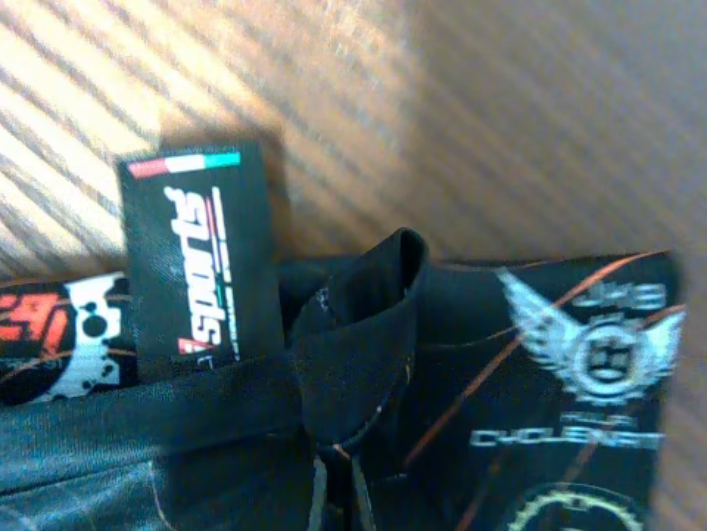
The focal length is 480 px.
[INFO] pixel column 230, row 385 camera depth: 9.6 cm
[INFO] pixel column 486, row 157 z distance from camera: 11.8 cm
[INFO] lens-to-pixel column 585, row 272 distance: 9.9 cm
